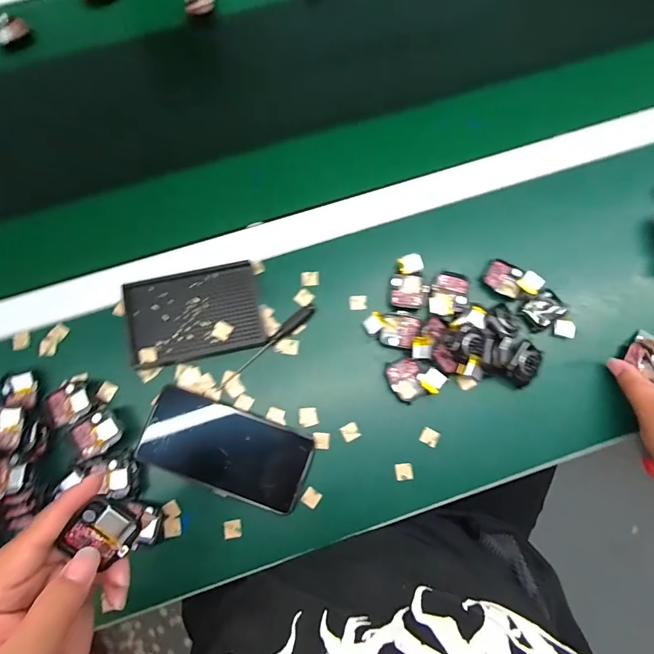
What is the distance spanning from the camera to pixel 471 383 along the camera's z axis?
1.348 ft

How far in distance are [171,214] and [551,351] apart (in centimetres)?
48.1

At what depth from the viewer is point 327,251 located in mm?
435

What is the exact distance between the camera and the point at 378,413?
40.3 cm

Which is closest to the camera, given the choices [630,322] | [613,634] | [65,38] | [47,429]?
[47,429]

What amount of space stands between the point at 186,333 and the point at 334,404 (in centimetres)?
16.9

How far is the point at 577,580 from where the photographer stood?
0.68 meters

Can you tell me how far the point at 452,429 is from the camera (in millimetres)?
404

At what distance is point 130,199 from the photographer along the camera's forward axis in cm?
48.1

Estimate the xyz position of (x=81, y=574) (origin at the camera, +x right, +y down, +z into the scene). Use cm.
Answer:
(-14.2, 14.4, 22.9)

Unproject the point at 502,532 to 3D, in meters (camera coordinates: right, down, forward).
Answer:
(0.206, 0.241, 0.462)

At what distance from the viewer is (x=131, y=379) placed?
1.361 feet

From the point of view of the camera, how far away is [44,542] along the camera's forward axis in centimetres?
23.0

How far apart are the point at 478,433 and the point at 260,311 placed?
0.855 feet

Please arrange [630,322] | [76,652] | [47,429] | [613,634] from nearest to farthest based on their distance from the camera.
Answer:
1. [76,652]
2. [47,429]
3. [630,322]
4. [613,634]

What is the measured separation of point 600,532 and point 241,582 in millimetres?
636

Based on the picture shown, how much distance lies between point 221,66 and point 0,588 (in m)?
0.96

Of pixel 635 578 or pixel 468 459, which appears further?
pixel 635 578

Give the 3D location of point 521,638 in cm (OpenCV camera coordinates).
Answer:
(11.7, 18.7, 23.6)

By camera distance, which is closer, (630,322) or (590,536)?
(630,322)

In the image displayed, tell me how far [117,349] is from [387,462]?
308 millimetres

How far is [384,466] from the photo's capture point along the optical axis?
0.39m

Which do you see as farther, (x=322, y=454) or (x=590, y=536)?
(x=590, y=536)
